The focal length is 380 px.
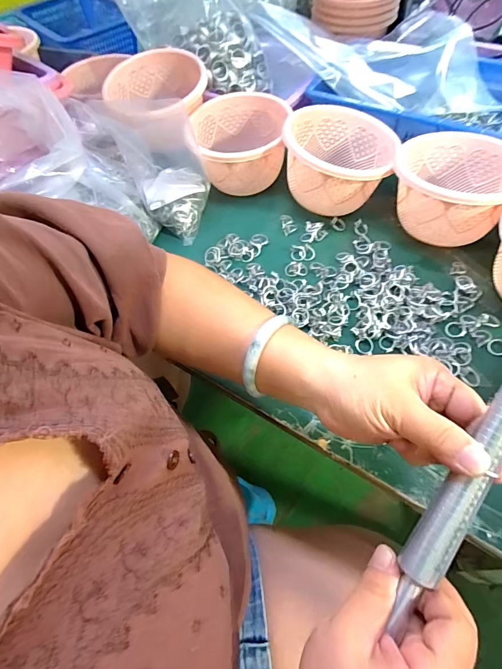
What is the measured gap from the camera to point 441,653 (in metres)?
0.187

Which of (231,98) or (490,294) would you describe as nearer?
(490,294)

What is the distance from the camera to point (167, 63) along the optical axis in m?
0.572

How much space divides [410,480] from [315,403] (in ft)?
0.469

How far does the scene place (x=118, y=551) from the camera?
0.198 metres

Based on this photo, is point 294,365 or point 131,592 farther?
point 294,365

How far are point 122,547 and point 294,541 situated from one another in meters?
0.302

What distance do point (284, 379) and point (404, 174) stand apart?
0.307m

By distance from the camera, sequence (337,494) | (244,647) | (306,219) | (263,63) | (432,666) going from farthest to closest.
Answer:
1. (337,494)
2. (263,63)
3. (306,219)
4. (244,647)
5. (432,666)

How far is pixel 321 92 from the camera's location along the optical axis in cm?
55.9

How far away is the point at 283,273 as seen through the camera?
47.5 centimetres

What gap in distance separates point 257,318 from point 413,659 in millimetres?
219

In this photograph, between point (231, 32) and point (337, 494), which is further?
point (337, 494)

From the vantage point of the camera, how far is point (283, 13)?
2.126 feet

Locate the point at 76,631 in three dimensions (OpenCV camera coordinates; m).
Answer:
(-0.076, 0.130, 0.164)

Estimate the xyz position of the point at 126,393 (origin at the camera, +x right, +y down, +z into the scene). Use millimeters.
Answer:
(-78, 37, 237)

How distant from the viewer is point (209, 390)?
1.140 metres

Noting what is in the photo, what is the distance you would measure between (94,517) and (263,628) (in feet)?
0.923

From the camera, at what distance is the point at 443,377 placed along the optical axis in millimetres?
237

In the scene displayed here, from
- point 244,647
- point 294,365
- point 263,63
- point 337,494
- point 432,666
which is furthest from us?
point 337,494

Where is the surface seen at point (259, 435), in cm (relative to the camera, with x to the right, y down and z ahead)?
(2.6, 29.4, 109.5)

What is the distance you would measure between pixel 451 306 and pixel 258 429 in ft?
2.526

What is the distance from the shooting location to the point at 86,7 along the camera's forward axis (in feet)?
2.866
